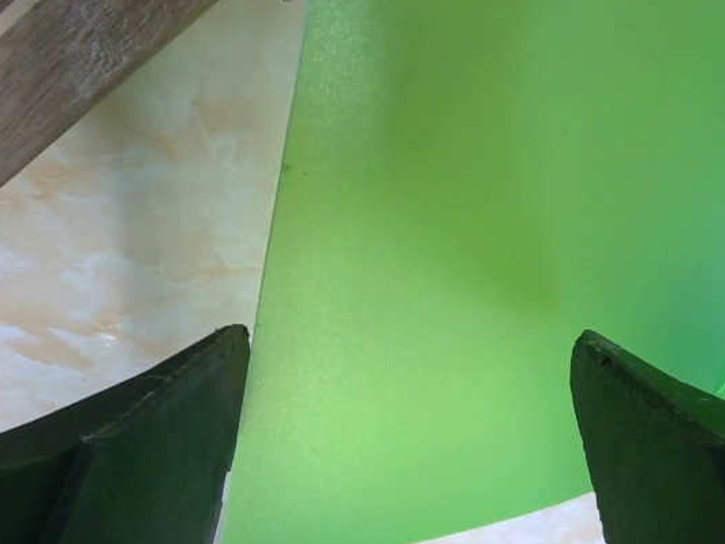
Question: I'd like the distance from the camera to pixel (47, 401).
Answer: Approximately 24.1 cm.

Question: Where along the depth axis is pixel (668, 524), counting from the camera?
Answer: Approximately 8.9 cm.

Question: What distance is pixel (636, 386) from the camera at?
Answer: Approximately 10.2 cm.

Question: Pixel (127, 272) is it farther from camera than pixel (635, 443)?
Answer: Yes.

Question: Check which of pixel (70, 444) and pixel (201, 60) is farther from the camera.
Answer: Pixel (201, 60).

